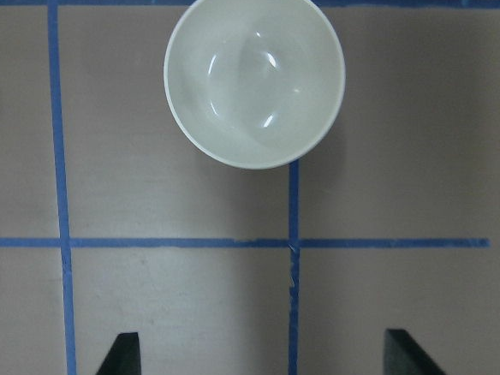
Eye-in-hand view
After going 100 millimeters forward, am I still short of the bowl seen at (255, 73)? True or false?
True
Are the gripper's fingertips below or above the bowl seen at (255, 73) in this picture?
Below
